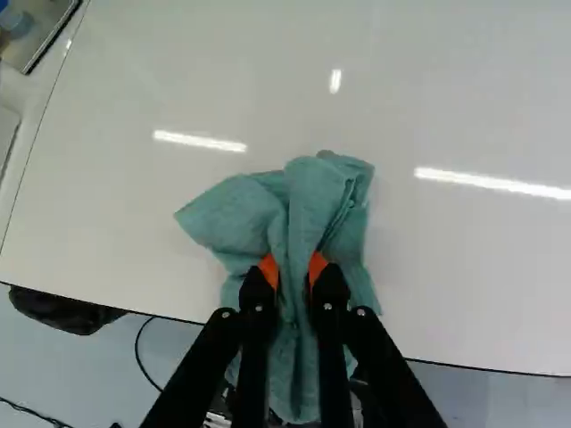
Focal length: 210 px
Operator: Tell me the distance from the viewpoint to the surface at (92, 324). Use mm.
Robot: 619
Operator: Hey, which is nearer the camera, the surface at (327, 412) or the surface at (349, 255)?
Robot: surface at (327, 412)
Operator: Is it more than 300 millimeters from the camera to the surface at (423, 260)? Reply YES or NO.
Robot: NO
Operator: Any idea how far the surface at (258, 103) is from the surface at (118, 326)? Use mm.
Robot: 1275
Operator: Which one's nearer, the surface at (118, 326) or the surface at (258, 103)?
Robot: surface at (258, 103)
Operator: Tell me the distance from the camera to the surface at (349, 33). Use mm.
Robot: 219
